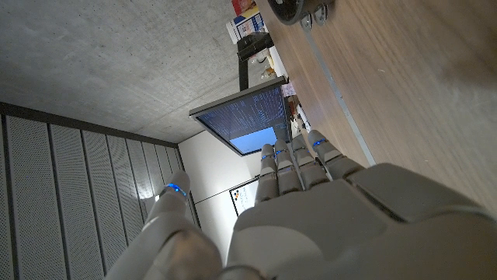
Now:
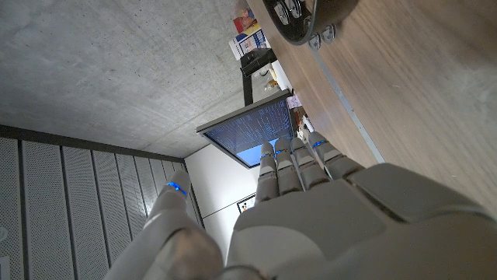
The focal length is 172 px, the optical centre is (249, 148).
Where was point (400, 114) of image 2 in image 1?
[383, 100]
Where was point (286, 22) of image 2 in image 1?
[280, 2]
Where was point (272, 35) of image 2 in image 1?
[270, 19]
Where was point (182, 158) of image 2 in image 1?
[176, 143]
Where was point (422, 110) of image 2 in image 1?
[403, 94]
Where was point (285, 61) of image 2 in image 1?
[282, 48]
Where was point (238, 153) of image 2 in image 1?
[232, 140]
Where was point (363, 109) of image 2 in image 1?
[351, 95]
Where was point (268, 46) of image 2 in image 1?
[266, 30]
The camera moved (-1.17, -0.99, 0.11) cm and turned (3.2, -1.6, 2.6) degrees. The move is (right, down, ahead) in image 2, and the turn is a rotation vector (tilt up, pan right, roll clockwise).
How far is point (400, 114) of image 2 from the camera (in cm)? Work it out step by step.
In image 1: (383, 100)
Lens distortion: small
Without the rotation = (383, 100) rotated by (-3.2, 1.6, -2.6) degrees = (387, 103)
Parallax in x = 387 − 400 = -13 px
Pixels from centre = 387 − 249 = 138 px
Depth = (focal length × move right − pixels from centre × move ahead) ÷ parallax = (172 × (-1.17) − 138 × 0.11) ÷ (-13) = (-201.24 − 15.18) ÷ (-13) = -216.42 ÷ (-13) = 16.6 cm
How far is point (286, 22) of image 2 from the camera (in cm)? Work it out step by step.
In image 1: (280, 2)
Lens distortion: small, but non-square pixels can throw off triangulation
Depth ≈ 25.6 cm
